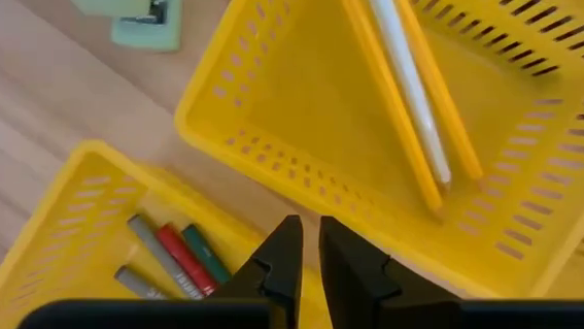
Prompt: closer one? the point at <520, 2> / the point at <351, 174>
Response: The point at <520, 2>

Prompt: What is the distance between the camera and the point at <544, 58>? Give it in metres. Roughly is fine.
Response: Approx. 0.15m

Prompt: Identify whichever of the point at <244, 123> and the point at <216, 134> lies farther from the camera.
Response: The point at <244, 123>

Prompt: Length of the straight line joining the point at <244, 123> and the point at <340, 86>? Give it in metres. Roughly is fine.
Response: Approx. 0.05m

Prompt: Camera-to-point at <2, 294> range? Give it in metres. Roughly is fine.
Response: Approx. 0.13m

